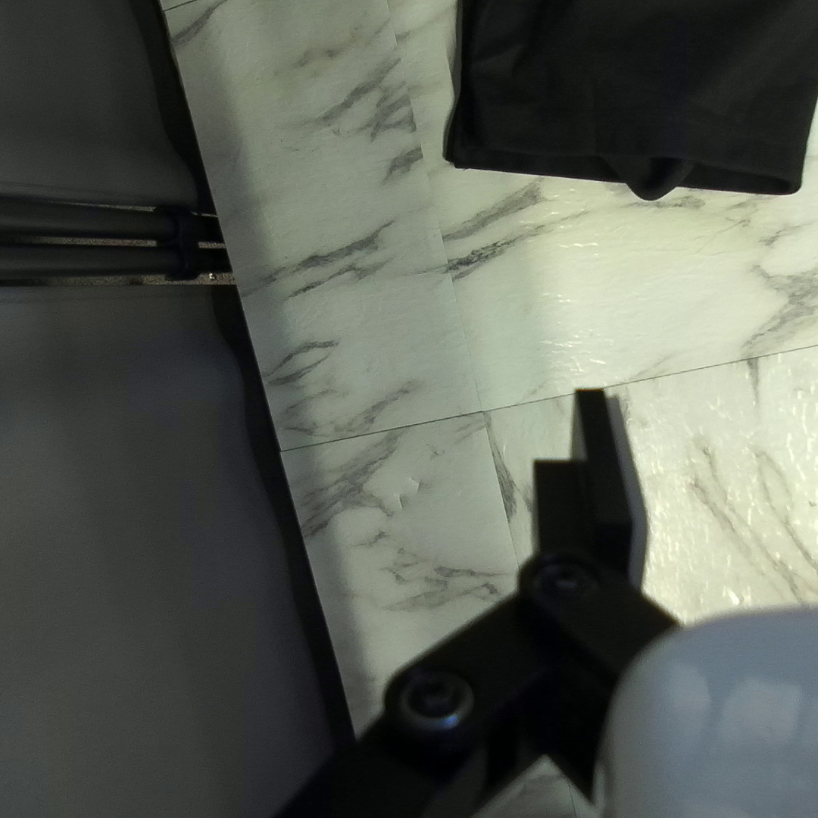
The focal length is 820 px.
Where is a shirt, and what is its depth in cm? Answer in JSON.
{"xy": [638, 91], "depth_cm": 47.1}
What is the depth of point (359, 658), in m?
0.610
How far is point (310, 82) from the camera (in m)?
0.539
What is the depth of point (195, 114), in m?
0.561
